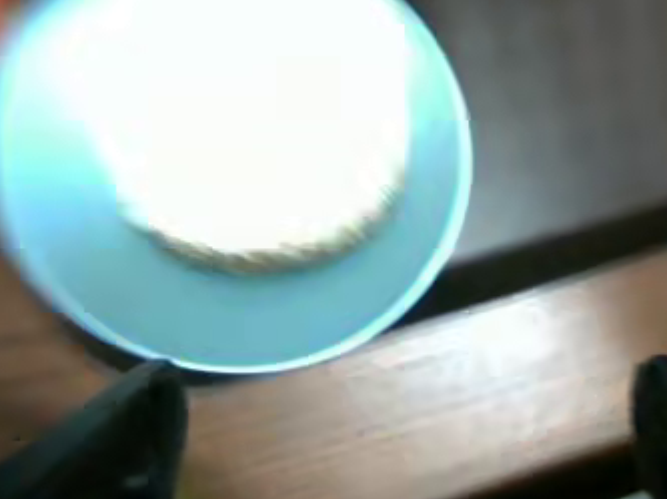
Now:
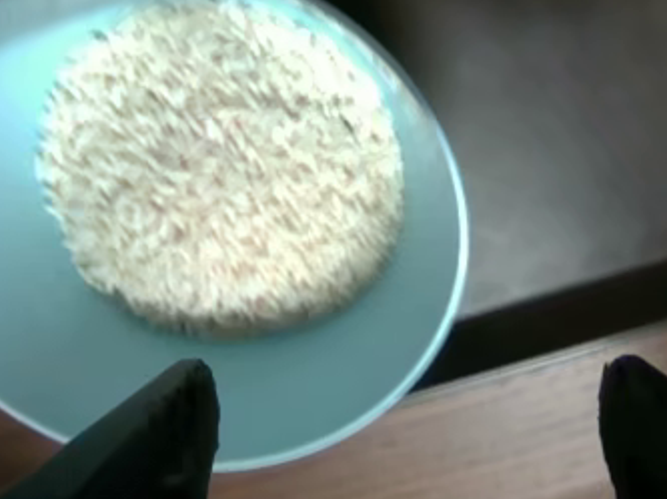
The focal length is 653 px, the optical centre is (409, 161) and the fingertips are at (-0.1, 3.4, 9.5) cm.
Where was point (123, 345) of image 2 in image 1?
[159, 276]
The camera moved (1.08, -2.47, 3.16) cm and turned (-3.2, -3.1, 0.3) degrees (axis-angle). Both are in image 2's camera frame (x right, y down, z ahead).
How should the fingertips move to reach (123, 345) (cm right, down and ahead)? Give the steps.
Match in image 1: (159, 276)
Lens distortion: small
Without the rotation = (159, 276) rotated by (3.2, 3.1, -0.3) degrees = (201, 238)
Disparity in y = 238 − 345 = -107 px
Pixels from centre = 238 − 161 = 77 px
Depth = (focal length × move down − pixels from centre × move ahead) / disparity = (653 × (-2.47) − 77 × 3.16) / (-107) = (-1612.91 − 243.32) / (-107) = -1856.23 / (-107) = 17.3 cm
Right of the camera = (x − centre x) × depth / focal length = (123 − 409) × 17.3 / 653 = -7.6 cm
Down from the camera = (y − centre y) × depth / focal length = (345 − 161) × 17.3 / 653 = 4.9 cm
Offset = (right, down, depth) − fingertips = (-7.6, 4.9, 17.3) − (-0.1, 3.4, 9.5) = (-7.5, 1.5, 7.8) cm
Would the fingertips close on that exact spot? no
